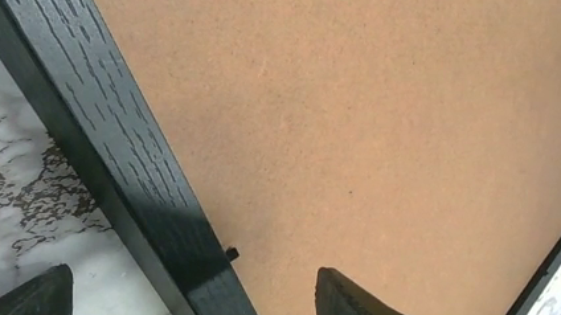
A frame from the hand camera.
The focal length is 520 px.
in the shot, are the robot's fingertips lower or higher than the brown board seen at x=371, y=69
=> Lower
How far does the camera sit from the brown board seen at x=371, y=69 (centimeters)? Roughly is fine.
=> 19 cm
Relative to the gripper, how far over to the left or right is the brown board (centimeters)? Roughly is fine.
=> Right 7 cm
